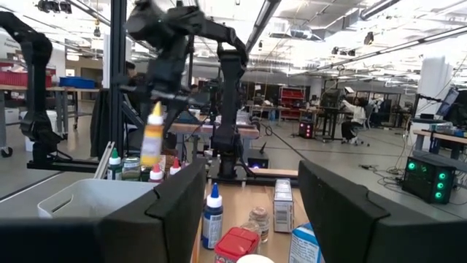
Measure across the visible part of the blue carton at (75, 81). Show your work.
True span ≈ 61.8 cm
Edges: (60, 81), (94, 83)
Span in the image = sqrt((94 - 60)^2 + (83 - 81)^2) = 34 px
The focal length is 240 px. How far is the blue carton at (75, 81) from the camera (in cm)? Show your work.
Distance from the camera = focal length * true span / span in the image = 240 * 61.8 / 34 = 436.2 cm
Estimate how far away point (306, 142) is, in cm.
525.9
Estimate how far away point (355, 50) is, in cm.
506.7
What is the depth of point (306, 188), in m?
0.096
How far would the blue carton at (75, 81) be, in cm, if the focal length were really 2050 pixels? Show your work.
Distance from the camera = focal length * true span / span in the image = 2050 * 61.8 / 34 = 3726.2 cm
